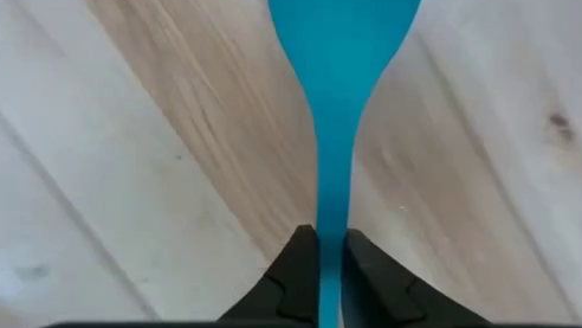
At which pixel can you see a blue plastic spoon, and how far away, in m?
(348, 12), 0.087 m

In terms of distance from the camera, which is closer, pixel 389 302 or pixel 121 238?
pixel 389 302

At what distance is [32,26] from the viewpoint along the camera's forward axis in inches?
4.61

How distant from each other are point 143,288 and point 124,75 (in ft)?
0.233

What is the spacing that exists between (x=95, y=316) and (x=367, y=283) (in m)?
0.109

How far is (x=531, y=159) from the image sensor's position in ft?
0.391

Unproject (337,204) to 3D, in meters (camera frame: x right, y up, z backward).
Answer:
(0.012, -0.010, -0.098)

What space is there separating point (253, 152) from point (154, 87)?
0.036 m

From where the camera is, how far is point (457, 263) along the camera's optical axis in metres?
0.126

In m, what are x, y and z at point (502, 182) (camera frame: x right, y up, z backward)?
(0.067, -0.006, -0.121)

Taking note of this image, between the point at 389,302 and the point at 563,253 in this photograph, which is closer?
the point at 389,302

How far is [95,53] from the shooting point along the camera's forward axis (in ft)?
0.387

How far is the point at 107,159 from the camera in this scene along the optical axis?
0.405 ft

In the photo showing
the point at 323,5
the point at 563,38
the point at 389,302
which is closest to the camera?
the point at 389,302

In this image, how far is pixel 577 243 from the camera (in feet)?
0.405

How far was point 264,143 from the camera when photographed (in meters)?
0.121

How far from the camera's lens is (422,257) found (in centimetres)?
12.6

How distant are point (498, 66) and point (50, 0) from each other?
135 millimetres
